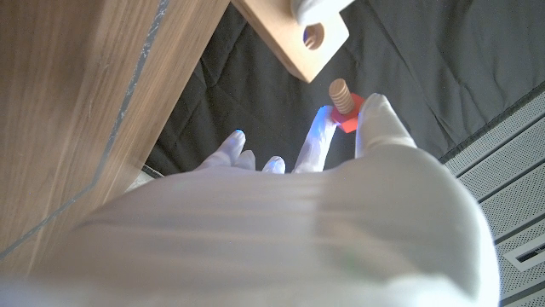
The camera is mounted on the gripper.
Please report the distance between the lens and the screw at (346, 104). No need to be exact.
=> The camera is 0.11 m from the screw at (346, 104).
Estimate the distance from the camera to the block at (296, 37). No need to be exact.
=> I'd say 0.09 m.
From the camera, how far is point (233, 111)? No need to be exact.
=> I'd say 0.56 m.
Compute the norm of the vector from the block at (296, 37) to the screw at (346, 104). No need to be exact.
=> I get 0.05 m.
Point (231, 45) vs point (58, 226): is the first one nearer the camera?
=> No
